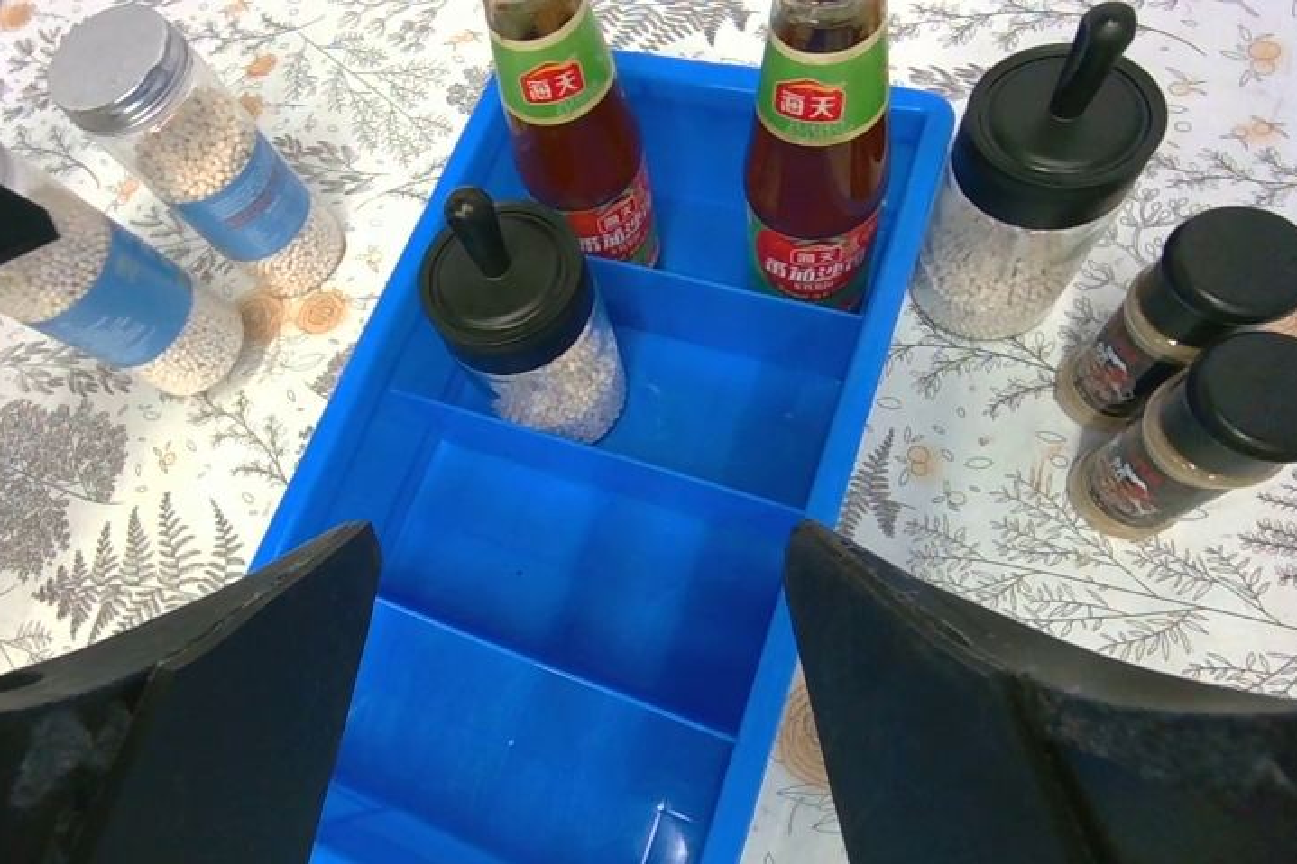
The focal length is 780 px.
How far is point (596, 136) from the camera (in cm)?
28.6
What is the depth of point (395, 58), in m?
0.49
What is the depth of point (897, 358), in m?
0.36
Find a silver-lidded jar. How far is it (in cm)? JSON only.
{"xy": [136, 85], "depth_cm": 30.7}
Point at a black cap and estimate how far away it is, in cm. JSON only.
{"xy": [1065, 121], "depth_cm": 25.9}
